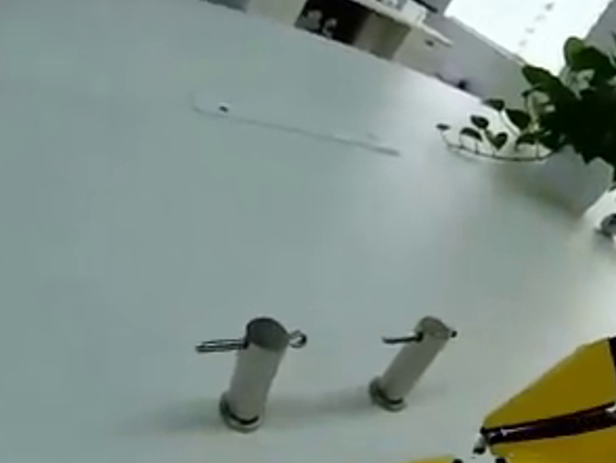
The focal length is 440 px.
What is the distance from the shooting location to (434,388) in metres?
0.281

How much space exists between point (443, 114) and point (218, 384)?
85.5 cm

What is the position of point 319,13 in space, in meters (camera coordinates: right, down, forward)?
(-0.034, -1.968, 3.738)

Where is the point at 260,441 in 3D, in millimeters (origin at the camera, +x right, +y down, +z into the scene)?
(-31, 106, 213)

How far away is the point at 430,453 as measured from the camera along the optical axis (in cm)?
23.5

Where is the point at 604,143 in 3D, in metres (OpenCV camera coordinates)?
(0.509, -0.170, 0.643)

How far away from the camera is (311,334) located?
28.7cm

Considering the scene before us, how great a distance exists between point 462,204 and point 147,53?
1.614 feet

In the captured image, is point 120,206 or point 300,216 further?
point 300,216

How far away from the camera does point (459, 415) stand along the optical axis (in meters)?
0.267

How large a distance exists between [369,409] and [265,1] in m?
2.904

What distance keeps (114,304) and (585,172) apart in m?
0.783

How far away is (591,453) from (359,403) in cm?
16.5

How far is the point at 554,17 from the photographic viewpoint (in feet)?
8.955

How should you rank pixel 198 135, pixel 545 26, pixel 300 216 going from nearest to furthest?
1. pixel 300 216
2. pixel 198 135
3. pixel 545 26

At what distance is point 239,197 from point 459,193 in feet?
1.103

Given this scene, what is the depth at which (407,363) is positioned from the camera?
0.239 metres

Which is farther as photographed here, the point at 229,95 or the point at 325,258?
the point at 229,95

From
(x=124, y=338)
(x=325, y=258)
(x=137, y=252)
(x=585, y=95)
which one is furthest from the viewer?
(x=585, y=95)

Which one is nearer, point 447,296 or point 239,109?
point 447,296

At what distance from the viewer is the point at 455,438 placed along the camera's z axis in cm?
24.9

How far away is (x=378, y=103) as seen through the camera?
76.7cm

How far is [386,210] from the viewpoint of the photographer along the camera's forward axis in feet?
1.521
